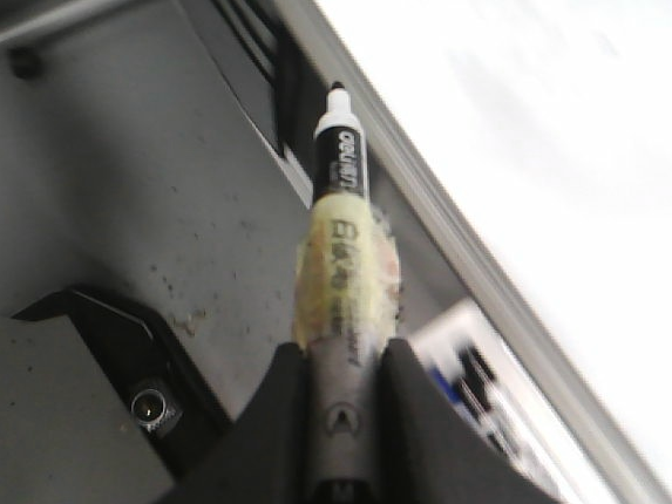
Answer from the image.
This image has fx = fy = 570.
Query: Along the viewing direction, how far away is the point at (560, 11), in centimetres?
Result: 21.7 cm
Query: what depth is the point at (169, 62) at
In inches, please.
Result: 47.6 in
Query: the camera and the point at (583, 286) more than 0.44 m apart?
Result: no
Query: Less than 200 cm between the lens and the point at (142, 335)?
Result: yes
